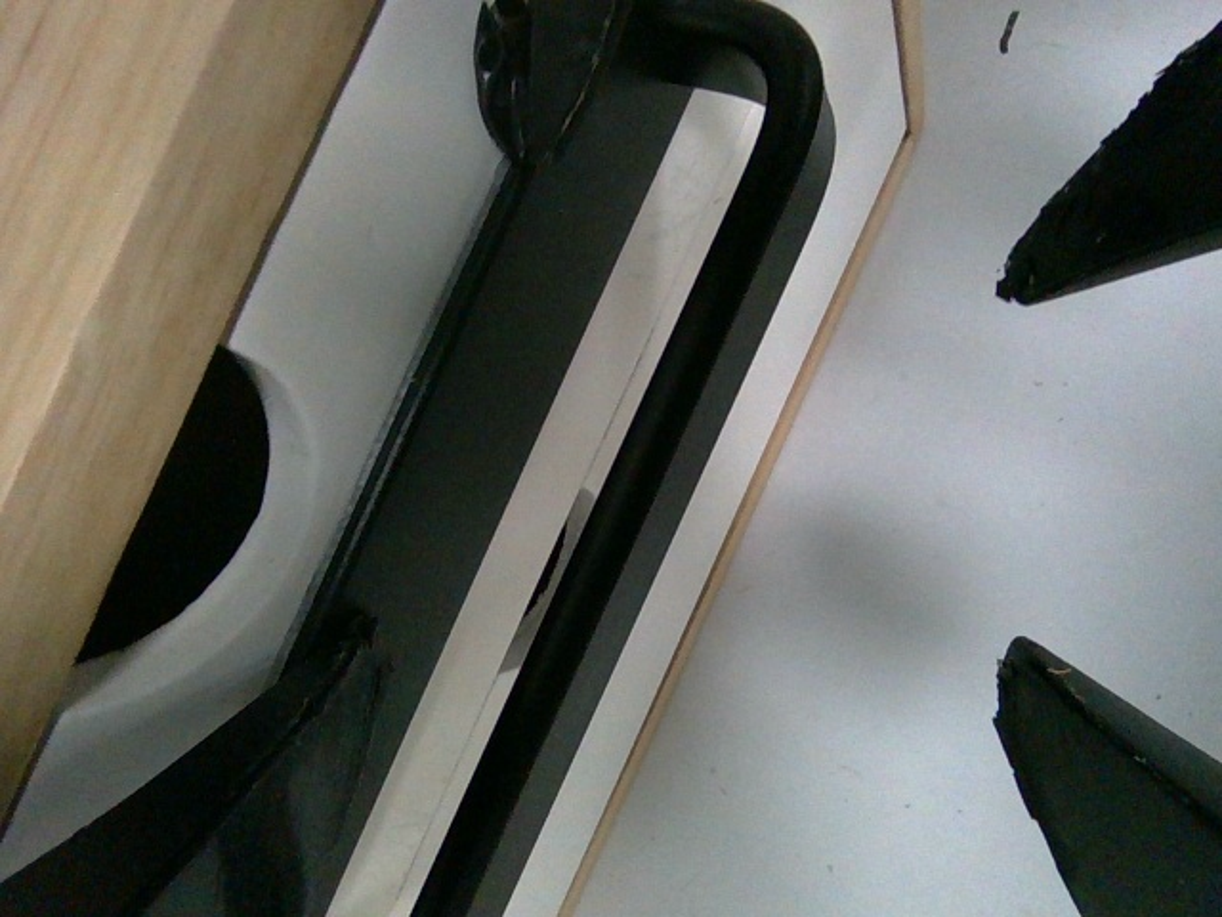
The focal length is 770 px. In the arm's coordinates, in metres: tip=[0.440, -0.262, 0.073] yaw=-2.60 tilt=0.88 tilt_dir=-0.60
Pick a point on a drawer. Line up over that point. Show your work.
Drawer: pixel (384, 268)
Going straight down, the gripper lands at: (856, 653)
Offset right in the picture: about -0.020 m
Offset up in the picture: about 0.037 m
Picture right, in the arm's axes = (cos(yaw), sin(yaw)) = (cos(-2.60), sin(-2.60)) = (-0.857, -0.516)
Picture up, in the arm's axes = (-sin(yaw), cos(yaw)) = (0.516, -0.857)
Move = offset right * picture right + offset up * picture up = -0.020 * (-0.857, -0.516) + 0.037 * (0.516, -0.857) = (0.036, -0.021) m
New position = tip + move = (0.440, -0.262) + (0.036, -0.021) = (0.476, -0.283) m
Distance to move = sqrt(0.036^2 + (-0.021)^2) = 0.042 m
Lined up before the move (within 0.02 m)? 0.042 >= 0.02, so no
